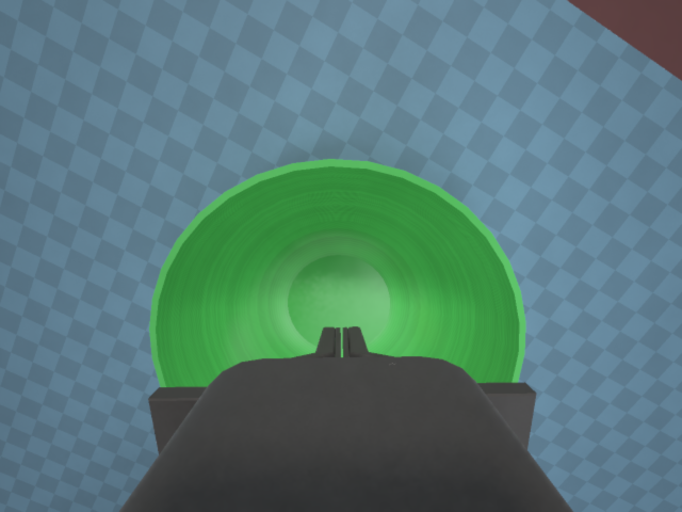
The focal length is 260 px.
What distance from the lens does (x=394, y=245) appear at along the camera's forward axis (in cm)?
17.3

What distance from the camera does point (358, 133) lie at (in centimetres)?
17.2

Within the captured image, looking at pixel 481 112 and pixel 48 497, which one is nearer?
pixel 481 112

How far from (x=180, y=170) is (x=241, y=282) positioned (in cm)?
8.7

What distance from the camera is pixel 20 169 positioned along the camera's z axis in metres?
0.18

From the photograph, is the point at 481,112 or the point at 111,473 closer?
the point at 481,112

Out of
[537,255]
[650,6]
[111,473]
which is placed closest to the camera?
[537,255]

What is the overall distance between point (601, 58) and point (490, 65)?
0.07 metres

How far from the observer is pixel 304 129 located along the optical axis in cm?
17.2

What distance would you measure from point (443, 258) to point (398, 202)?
4.6 centimetres

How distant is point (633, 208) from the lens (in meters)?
0.18

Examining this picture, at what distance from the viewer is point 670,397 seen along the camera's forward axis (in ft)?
0.69

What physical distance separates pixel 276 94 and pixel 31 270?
0.718ft

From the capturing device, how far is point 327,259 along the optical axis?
0.608 feet

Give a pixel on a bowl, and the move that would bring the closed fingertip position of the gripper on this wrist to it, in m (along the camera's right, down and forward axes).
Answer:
[336, 273], offset (-0.004, -0.031, 0.057)

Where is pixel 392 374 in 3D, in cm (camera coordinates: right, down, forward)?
(1.3, 2.9, 6.5)

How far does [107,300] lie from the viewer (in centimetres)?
19.8

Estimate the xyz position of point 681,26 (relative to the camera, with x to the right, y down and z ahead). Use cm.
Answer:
(108.8, -73.4, 84.6)
